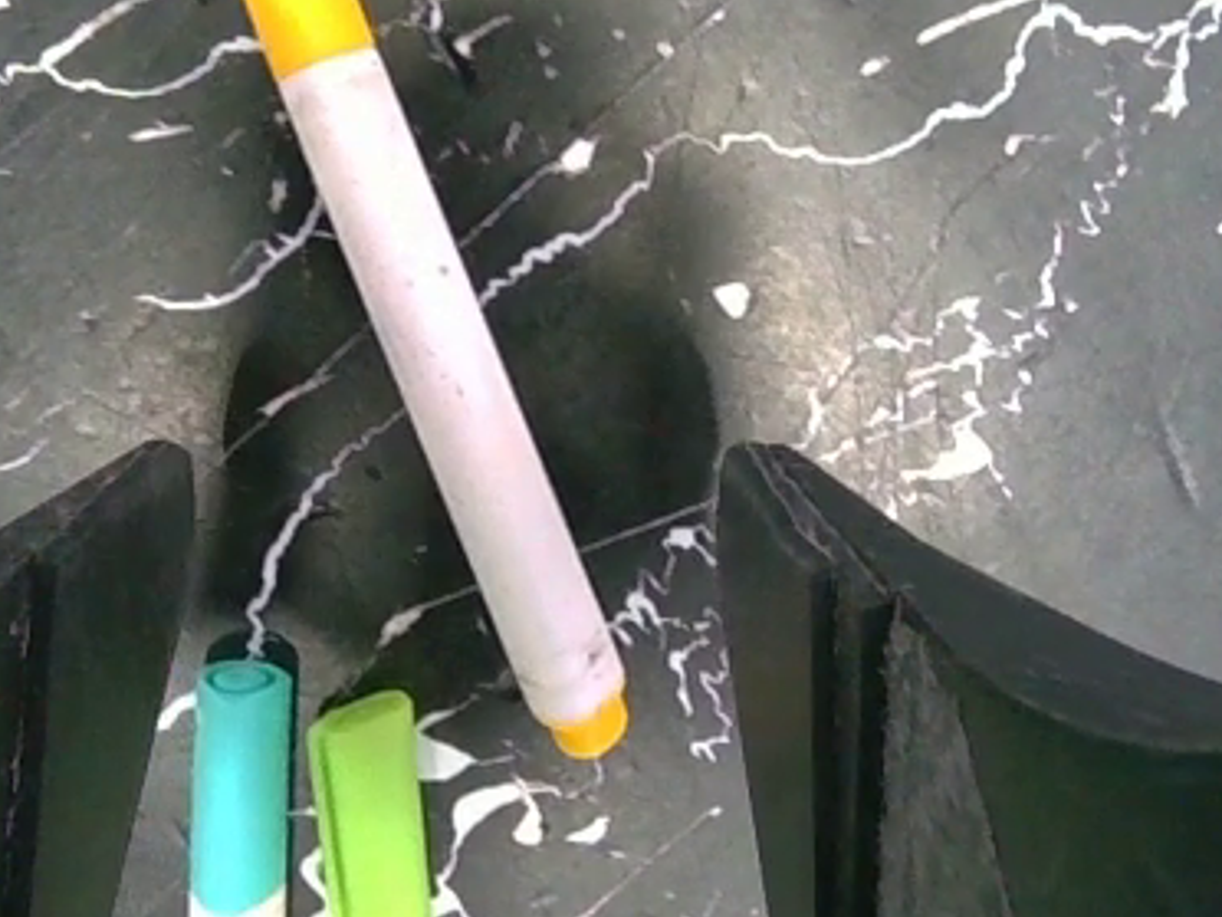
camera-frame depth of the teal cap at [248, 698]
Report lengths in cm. Roughly 17 cm.
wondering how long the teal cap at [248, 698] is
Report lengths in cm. Roughly 3 cm.
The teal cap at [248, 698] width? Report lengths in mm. Roughly 12 mm.
